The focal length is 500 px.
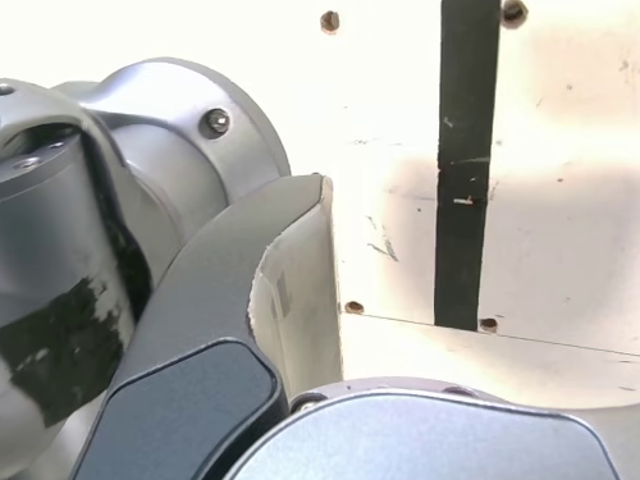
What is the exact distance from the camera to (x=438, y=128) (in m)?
0.192

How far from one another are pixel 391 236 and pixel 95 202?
0.126 metres

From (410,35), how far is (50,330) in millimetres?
150

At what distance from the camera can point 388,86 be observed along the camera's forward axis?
0.189 meters

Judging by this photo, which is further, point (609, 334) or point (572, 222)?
point (609, 334)

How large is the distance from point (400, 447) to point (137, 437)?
0.033m

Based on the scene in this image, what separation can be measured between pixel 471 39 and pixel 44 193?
14.4cm

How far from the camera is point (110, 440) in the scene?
6.5 cm

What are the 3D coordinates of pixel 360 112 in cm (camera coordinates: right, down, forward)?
(1.6, -5.1, 19.8)

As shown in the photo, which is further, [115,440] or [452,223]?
[452,223]

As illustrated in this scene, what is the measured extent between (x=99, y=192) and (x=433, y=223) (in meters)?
0.132

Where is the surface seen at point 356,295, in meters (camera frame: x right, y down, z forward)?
(0.018, 0.027, 0.249)

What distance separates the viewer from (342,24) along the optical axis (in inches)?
7.18

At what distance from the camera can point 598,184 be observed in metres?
0.184

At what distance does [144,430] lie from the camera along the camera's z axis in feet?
0.213

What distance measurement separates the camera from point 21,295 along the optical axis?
0.428 ft

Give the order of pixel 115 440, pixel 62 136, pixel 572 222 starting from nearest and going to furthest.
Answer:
1. pixel 115 440
2. pixel 62 136
3. pixel 572 222

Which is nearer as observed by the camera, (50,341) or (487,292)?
(50,341)

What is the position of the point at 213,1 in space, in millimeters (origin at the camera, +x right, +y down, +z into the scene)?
(-42, -93, 193)

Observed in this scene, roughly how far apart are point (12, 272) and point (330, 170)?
0.127 meters

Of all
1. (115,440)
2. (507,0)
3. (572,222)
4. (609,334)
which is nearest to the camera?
(115,440)

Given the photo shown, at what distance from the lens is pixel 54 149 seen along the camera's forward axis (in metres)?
0.133

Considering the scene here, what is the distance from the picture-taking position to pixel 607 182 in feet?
0.599
